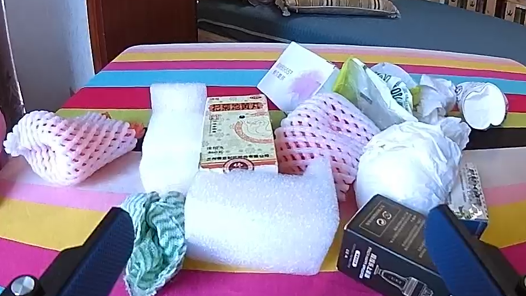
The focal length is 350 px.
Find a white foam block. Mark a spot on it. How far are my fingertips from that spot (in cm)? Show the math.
Where the fingertips would meet: at (279, 203), depth: about 13.1 cm
White foam block: at (244, 219), depth: about 18.1 cm
Forward = object depth - fingertip depth = 18.1 - 13.1 = 5.0 cm
Right of the fingertips: about -1.9 cm
Down from the fingertips: about 2.3 cm
Total distance = sqrt(forward^2 + right^2 + down^2) = sqrt(5.0^2 + (-1.9)^2 + 2.3^2) = 5.8 cm
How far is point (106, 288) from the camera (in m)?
0.084
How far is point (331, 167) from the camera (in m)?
0.242
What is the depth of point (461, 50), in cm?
115.7
